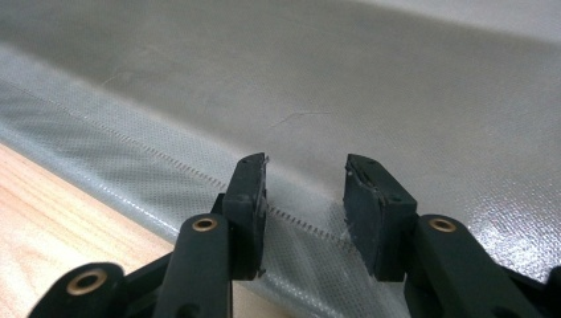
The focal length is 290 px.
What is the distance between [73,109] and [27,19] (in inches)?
4.53

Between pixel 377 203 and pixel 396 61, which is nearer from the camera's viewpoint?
pixel 377 203

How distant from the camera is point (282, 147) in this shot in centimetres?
12.3

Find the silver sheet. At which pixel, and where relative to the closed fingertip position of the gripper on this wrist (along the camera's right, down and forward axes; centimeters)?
[371,86], offset (4.1, -4.8, 4.3)

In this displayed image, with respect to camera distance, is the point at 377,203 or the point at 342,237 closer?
the point at 377,203

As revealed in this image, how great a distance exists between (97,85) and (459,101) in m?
0.20

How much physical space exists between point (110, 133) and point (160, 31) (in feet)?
0.30

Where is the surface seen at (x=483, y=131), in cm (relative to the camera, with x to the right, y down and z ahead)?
(9.0, -1.2, 12.5)

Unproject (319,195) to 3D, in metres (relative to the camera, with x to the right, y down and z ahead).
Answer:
(0.014, 0.013, 0.103)

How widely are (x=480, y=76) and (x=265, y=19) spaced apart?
13.2 centimetres

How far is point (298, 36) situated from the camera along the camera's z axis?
0.18m

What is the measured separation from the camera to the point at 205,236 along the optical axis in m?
0.06

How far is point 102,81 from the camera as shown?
0.557 ft

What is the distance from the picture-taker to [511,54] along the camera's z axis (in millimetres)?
152

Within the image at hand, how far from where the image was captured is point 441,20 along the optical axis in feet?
0.56

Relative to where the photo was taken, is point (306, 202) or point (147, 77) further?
point (147, 77)

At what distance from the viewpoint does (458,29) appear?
166 mm

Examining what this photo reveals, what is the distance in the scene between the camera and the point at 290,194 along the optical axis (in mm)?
104
